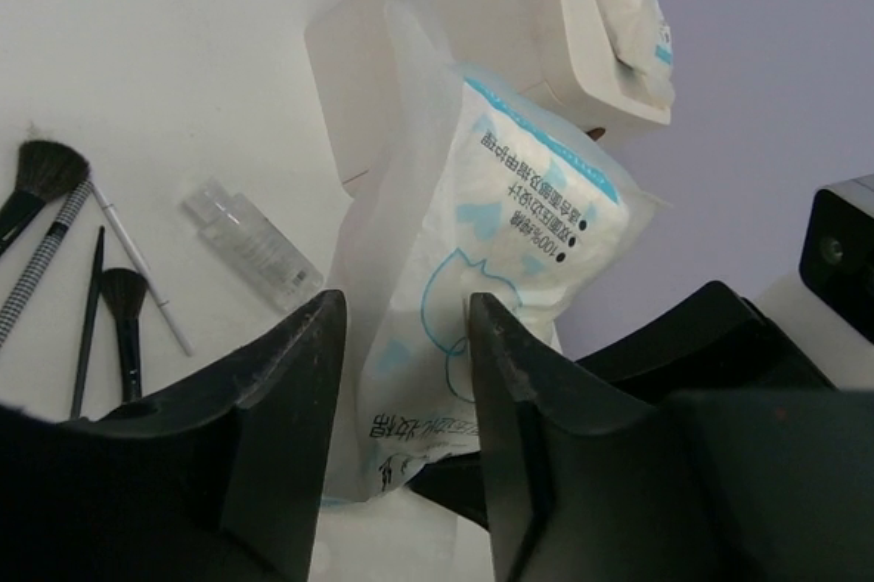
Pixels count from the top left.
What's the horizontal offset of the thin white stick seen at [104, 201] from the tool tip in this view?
It comes to 0.209 meters left.

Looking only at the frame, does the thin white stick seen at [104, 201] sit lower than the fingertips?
No.

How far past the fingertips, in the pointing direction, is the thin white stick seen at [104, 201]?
About 0.174 meters.

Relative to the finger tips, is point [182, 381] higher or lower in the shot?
In the shot, point [182, 381] appears lower than the finger tips.

